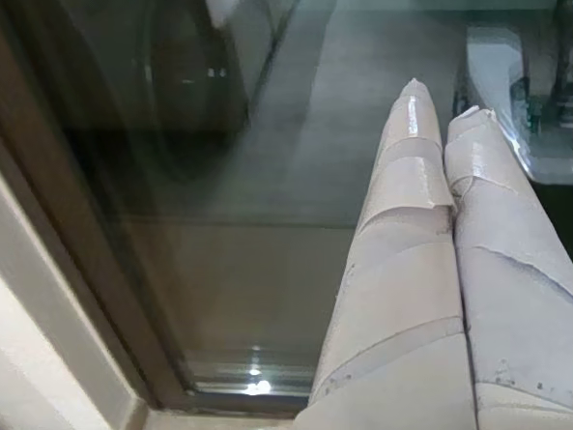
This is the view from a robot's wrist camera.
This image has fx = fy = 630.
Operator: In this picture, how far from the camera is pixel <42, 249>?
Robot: 97.6 cm
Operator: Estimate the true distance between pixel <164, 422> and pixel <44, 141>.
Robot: 69.0 cm
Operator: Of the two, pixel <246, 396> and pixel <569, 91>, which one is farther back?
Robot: pixel <246, 396>
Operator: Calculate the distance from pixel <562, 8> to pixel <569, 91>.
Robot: 10.6 cm
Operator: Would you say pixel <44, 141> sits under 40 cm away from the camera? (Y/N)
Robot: N
